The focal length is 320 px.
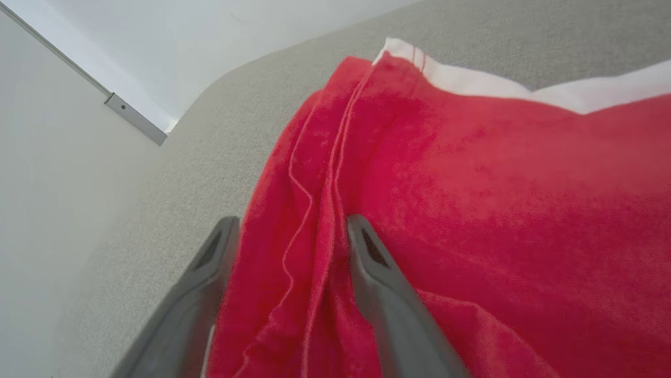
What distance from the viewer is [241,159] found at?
0.316 meters

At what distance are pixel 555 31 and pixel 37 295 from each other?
0.941 m

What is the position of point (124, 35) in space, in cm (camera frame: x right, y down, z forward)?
(-46.4, -34.0, 68.8)

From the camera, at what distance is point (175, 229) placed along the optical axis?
32.4 cm

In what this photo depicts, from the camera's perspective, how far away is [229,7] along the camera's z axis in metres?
0.579

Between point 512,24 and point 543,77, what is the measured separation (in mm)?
61

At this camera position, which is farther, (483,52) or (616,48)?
(483,52)

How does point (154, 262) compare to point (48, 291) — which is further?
point (48, 291)

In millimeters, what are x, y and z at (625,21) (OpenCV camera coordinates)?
(137, -79, 164)

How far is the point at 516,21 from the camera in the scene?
210 millimetres

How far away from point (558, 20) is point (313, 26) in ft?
1.417

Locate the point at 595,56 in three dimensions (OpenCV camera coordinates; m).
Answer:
(0.120, -0.061, 0.160)

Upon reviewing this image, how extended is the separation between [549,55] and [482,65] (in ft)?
0.108

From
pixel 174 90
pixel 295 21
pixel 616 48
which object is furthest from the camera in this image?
pixel 174 90

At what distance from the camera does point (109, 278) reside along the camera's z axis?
0.361 metres

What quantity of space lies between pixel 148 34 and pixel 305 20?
387 mm

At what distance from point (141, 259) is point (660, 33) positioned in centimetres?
42.9

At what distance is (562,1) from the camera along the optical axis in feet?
0.655

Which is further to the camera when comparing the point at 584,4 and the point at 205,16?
the point at 205,16

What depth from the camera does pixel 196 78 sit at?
30.30 inches

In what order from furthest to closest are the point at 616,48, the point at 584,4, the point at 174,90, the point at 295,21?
the point at 174,90
the point at 295,21
the point at 584,4
the point at 616,48

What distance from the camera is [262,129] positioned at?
324 mm

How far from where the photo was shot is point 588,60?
161 millimetres
